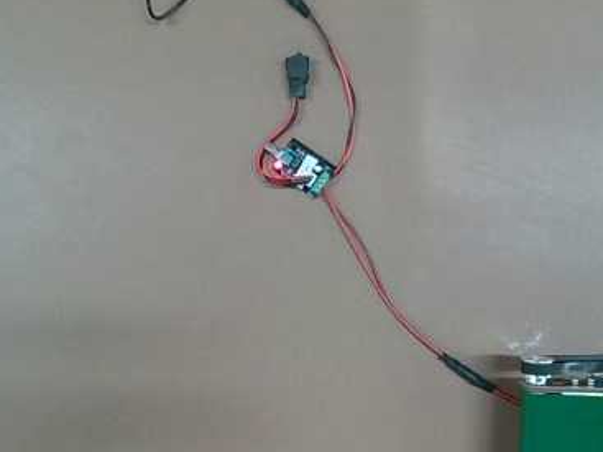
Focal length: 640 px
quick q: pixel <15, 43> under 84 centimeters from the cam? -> yes
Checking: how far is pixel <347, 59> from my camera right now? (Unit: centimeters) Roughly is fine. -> 60 centimeters
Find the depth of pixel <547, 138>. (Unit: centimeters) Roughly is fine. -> 59 centimeters
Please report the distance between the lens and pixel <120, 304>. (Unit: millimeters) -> 606 millimeters
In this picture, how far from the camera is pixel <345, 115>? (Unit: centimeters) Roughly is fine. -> 60 centimeters
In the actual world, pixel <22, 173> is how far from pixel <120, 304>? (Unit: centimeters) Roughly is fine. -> 15 centimeters
